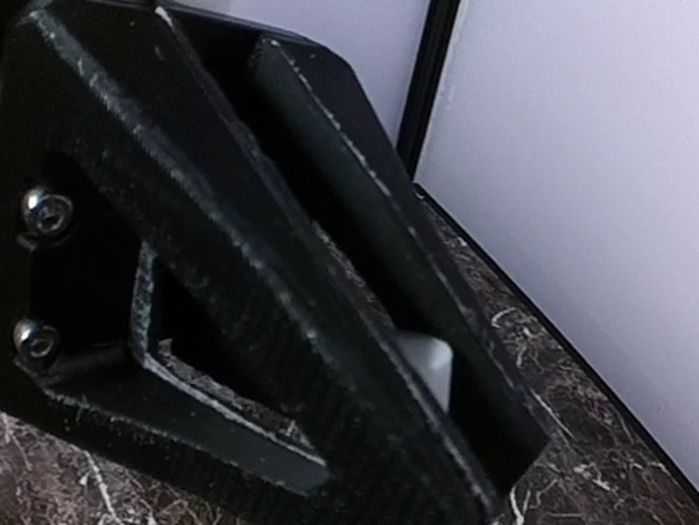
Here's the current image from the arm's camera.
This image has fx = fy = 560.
Question: The surface at (x=618, y=430) — depth, in millimeters? Number only.
Answer: 537

Question: How much farther from the camera is the surface at (x=560, y=465) than the surface at (x=390, y=242), in millimeters? Number only.
Answer: 420

Question: What is the depth value of the surface at (x=668, y=285), in millimeters? Number only.
Answer: 516

Question: Which is closer to where the photo was taken from, the surface at (x=54, y=332) or the surface at (x=514, y=217)?
Answer: surface at (x=54, y=332)

Question: The surface at (x=55, y=104) — depth, in millimeters? Number only.
Answer: 58

Question: Please determine how far apart the surface at (x=668, y=285) and the surface at (x=55, y=104) are. I need it in millimeters. Number only.
Answer: 590

Question: Please estimate how far the surface at (x=618, y=430) lies from the surface at (x=514, y=217). I need it in millimeters. Number only.
Answer: 303

